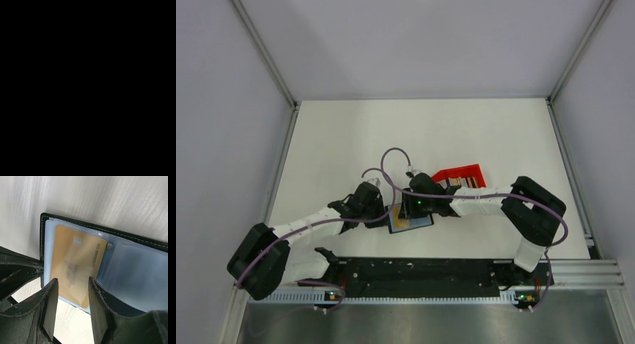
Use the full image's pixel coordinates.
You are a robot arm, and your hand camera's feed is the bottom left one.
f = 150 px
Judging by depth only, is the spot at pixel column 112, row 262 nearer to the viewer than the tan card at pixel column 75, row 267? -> Yes.
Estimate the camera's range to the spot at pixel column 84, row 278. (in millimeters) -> 155
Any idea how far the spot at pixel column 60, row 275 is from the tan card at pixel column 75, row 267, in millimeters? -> 25
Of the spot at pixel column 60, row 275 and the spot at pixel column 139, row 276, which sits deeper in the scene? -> spot at pixel column 60, row 275
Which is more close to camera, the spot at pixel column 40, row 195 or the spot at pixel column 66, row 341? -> spot at pixel column 40, row 195
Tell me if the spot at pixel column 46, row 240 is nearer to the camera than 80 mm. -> No.
